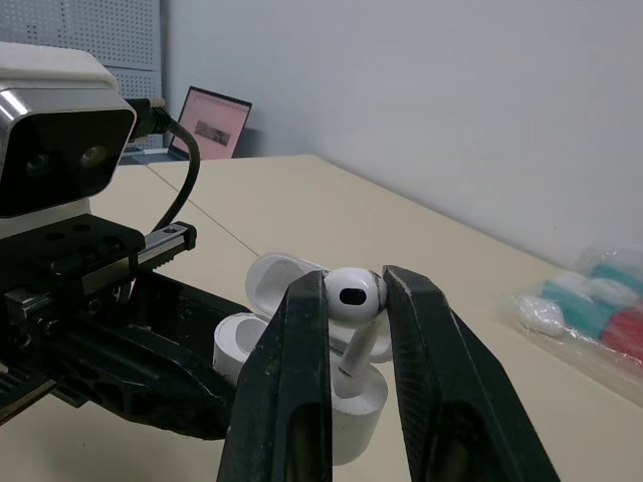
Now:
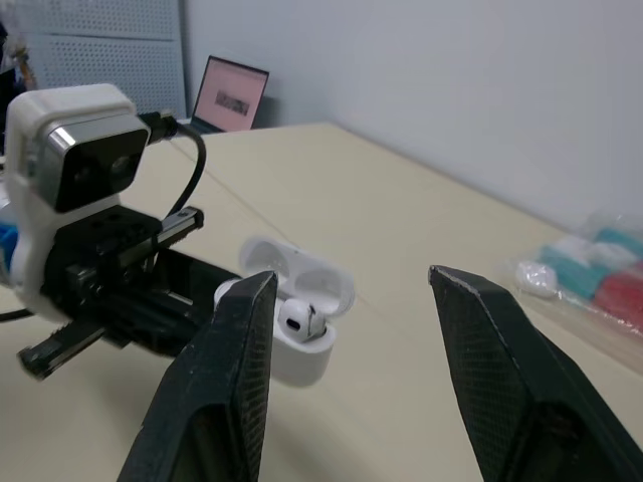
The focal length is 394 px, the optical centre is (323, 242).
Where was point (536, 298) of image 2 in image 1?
[546, 337]
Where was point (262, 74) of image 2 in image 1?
[244, 106]
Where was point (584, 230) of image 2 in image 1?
[579, 266]
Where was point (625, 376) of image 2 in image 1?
out of view
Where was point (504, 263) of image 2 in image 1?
[508, 299]
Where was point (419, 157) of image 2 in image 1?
[406, 190]
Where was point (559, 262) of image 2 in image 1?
[565, 298]
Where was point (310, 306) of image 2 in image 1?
moved
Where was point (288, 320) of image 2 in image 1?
moved
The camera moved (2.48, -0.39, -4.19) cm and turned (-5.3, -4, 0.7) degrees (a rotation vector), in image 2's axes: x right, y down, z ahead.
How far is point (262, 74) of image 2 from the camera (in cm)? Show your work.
Same point in image 1: (244, 106)
Lens distortion: small
Without the rotation = (244, 106) rotated by (5.3, 4, -0.7) degrees = (268, 66)
Shift in y = 66 − 74 = -8 px, too small to triangulate
Depth ≈ 111.2 cm
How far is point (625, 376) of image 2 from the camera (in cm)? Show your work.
Same point in image 1: out of view, so can't triangulate
Depth ≈ 37.0 cm
